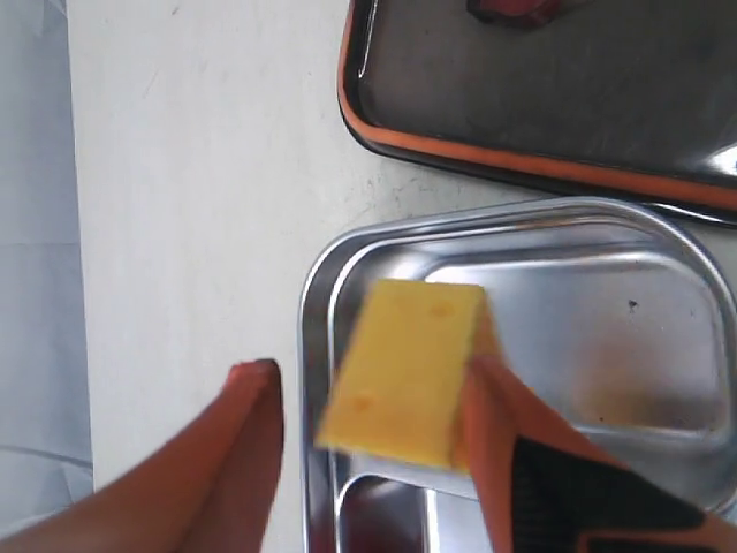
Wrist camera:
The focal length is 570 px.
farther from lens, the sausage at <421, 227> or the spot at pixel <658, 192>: no sausage in view
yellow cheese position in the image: <408, 368>
